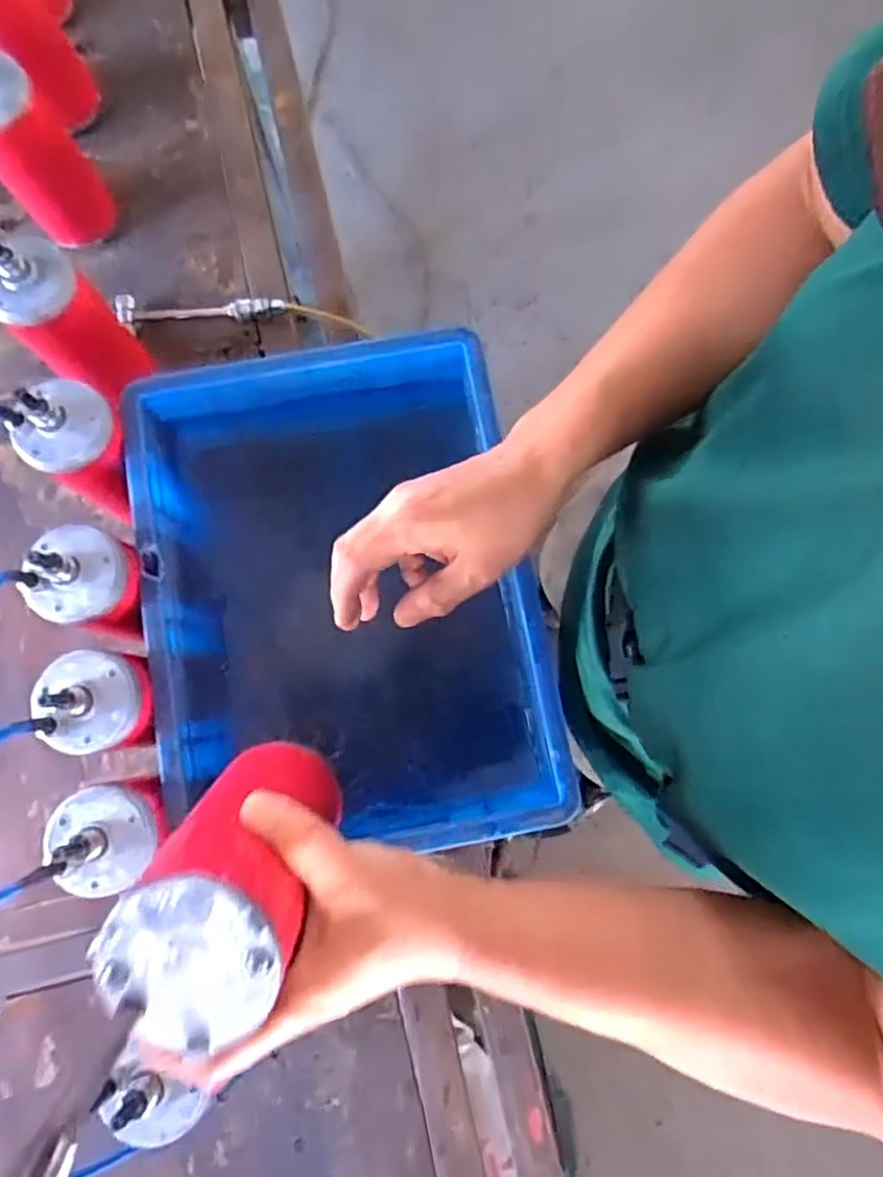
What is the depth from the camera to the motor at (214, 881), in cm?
36.7
